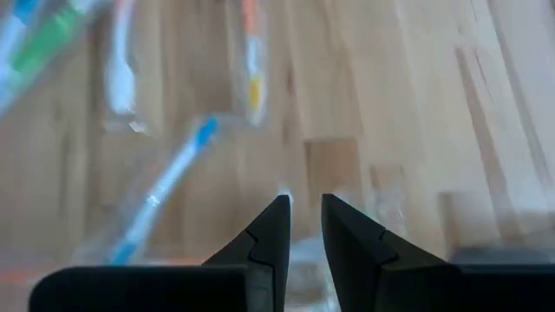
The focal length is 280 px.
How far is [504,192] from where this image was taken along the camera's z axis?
0.205 metres

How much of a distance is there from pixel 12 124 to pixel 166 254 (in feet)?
0.385

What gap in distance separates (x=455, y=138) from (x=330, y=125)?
0.098 meters

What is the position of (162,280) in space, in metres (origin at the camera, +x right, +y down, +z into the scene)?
(-0.015, 0.015, 0.034)

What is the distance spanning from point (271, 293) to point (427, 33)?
245mm

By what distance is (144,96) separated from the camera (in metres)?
0.178

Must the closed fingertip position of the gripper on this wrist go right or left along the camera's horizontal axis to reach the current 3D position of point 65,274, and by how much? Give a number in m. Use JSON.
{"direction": "left", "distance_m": 0.037}

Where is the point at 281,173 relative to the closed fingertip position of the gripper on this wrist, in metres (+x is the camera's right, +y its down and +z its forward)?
(-0.011, -0.007, 0.072)

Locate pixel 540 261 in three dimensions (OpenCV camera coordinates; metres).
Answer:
(0.182, 0.075, 0.196)

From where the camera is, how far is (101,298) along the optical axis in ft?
0.114

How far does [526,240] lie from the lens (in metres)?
0.199

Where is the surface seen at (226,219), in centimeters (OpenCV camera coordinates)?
(-3.4, 3.9, 16.9)

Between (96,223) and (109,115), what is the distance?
6.5 centimetres

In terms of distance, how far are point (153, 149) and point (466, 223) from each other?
21.6cm

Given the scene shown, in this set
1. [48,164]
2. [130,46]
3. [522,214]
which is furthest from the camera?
[522,214]

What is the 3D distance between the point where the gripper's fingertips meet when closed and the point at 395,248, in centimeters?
4.8

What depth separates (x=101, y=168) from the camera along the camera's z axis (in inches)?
6.45

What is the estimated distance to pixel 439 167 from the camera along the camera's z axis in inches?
7.92

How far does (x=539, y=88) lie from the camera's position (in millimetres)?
232

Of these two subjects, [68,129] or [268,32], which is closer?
[68,129]

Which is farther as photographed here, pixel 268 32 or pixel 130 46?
pixel 268 32

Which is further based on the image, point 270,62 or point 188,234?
point 270,62

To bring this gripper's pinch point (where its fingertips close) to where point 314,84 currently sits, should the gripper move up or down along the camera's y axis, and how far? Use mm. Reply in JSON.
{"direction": "up", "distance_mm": 69}

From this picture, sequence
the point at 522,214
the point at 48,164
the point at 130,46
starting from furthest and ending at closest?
the point at 522,214, the point at 130,46, the point at 48,164

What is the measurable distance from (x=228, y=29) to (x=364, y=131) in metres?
0.121

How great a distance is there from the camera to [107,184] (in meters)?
0.163

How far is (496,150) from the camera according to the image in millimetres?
212
